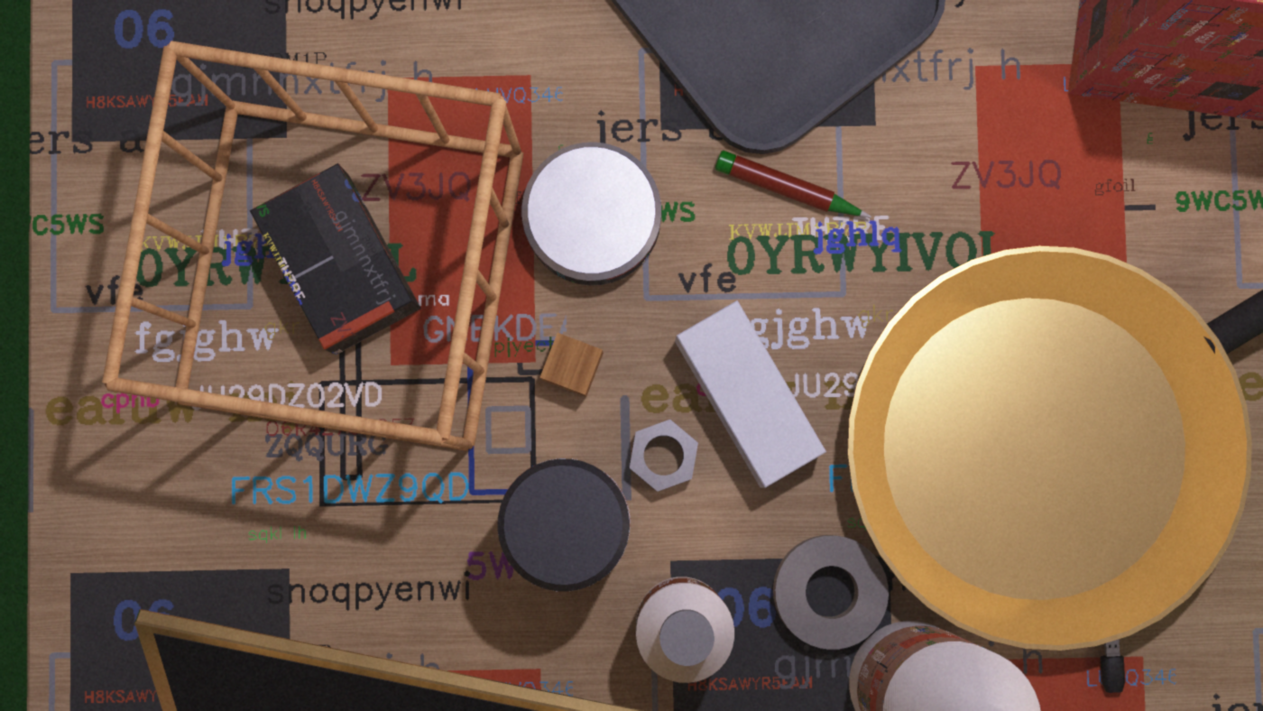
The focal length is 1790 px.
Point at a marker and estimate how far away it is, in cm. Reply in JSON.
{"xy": [784, 184], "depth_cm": 110.7}
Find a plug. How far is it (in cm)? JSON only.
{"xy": [1112, 668], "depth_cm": 108.8}
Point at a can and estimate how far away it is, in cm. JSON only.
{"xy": [564, 524], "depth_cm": 99.6}
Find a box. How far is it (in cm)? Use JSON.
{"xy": [335, 259], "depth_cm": 107.2}
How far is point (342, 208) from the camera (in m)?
1.075
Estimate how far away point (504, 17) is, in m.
1.129
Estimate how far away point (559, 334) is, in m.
1.085
